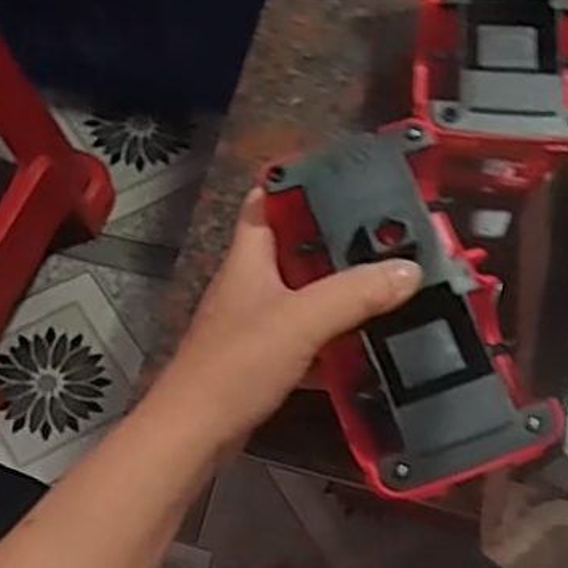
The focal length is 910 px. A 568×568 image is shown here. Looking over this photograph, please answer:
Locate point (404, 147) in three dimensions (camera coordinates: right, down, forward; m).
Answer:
(0.053, -0.059, 0.397)

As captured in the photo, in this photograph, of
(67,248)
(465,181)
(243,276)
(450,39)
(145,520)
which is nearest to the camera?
(145,520)

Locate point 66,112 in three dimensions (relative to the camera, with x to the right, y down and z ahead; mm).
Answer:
(-301, -237, 1276)

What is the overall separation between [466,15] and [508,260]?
0.14 metres

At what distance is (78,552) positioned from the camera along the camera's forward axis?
1.069 ft

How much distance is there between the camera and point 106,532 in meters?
0.33

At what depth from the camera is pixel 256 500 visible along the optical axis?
3.548 ft

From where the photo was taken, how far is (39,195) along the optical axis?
39.82 inches

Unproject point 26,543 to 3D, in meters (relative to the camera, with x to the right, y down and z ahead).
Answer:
(-0.093, 0.094, 0.329)

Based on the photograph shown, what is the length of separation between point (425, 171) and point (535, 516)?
16.4cm

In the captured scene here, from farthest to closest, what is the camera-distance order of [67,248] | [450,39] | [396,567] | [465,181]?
1. [67,248]
2. [396,567]
3. [465,181]
4. [450,39]

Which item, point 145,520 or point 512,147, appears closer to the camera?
point 145,520

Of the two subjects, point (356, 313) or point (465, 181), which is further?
point (465, 181)

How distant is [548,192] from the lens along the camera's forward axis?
46.8cm

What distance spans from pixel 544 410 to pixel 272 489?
2.504 feet

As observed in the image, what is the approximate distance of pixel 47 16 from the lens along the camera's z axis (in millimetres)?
1214

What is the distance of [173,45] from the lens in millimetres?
1207

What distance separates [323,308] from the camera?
0.35 metres

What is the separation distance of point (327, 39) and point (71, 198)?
622 millimetres

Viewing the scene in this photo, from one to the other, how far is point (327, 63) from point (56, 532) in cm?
30.5

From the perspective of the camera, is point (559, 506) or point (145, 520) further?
point (559, 506)

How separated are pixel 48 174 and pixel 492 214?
0.66m

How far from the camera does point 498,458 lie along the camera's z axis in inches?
13.82
